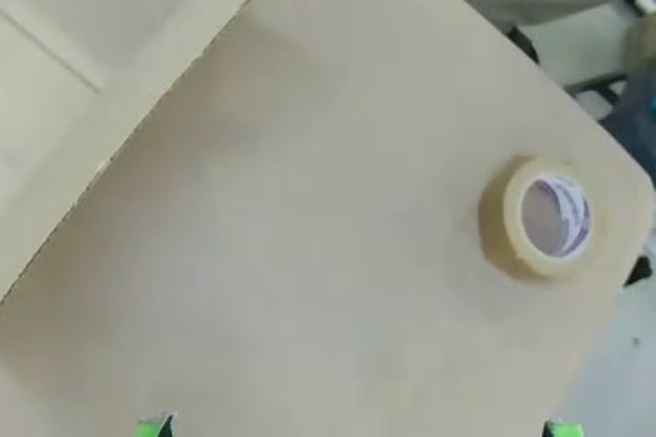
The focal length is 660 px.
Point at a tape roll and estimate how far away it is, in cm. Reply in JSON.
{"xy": [537, 216], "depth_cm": 60.3}
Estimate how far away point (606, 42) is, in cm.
179.6
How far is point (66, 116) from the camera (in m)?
0.517
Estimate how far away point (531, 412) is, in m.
0.596
